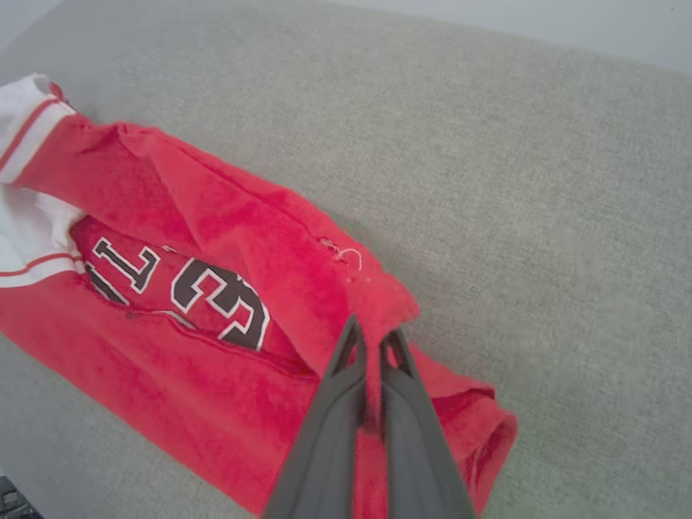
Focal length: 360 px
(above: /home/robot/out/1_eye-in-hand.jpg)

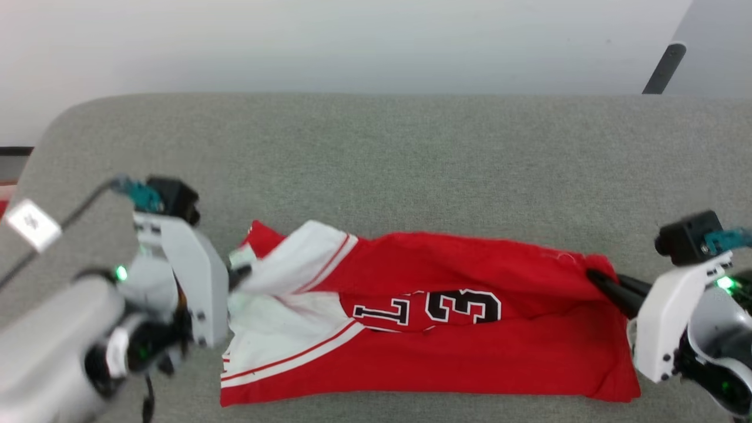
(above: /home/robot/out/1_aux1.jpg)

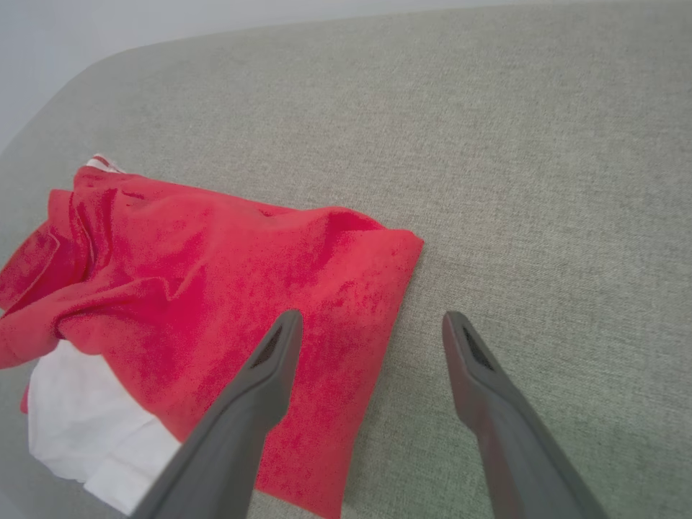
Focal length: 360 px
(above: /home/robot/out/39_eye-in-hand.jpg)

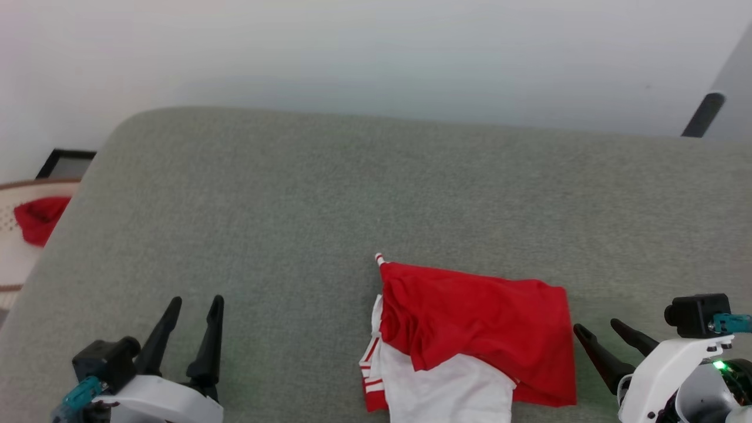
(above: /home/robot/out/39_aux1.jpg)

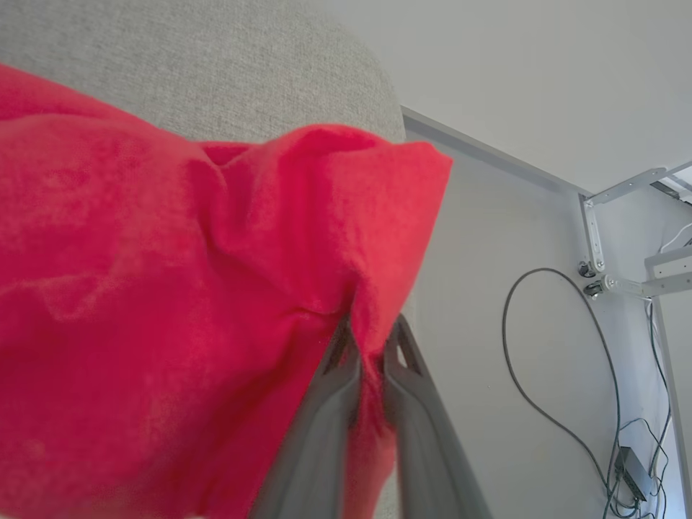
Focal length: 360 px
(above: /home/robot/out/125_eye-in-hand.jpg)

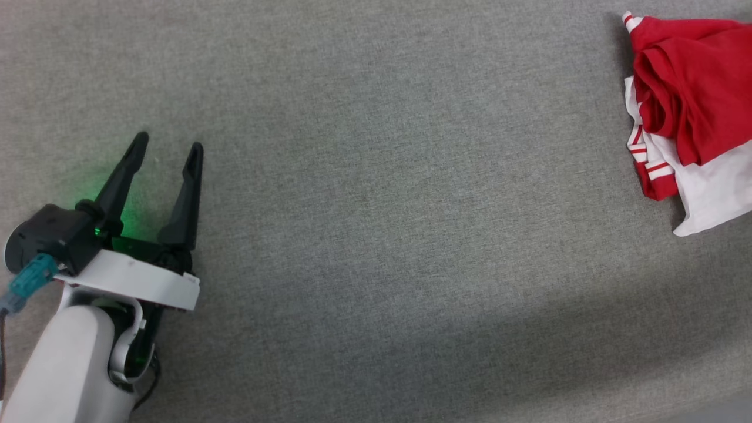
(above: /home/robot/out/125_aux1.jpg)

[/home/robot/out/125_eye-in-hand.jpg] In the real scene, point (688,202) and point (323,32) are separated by 150 cm, point to point.
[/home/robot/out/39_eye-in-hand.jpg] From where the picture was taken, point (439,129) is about 22 cm away.
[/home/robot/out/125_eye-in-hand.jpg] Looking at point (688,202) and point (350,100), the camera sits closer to point (350,100).
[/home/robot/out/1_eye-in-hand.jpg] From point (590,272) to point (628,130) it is 12 cm.
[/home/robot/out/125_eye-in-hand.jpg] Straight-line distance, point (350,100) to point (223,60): 10 cm.
